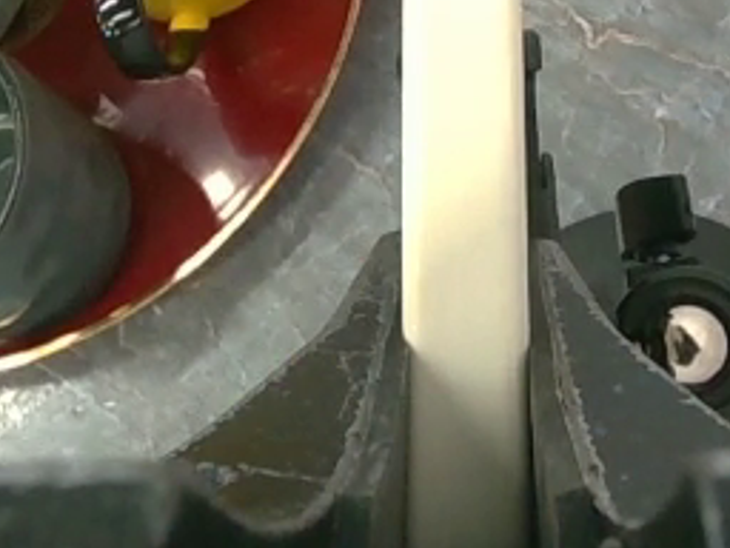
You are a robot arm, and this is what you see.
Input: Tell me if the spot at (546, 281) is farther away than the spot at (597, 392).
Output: Yes.
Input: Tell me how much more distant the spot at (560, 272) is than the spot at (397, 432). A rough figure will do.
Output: 4 centimetres.
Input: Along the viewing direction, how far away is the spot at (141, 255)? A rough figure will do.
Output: 39 centimetres.
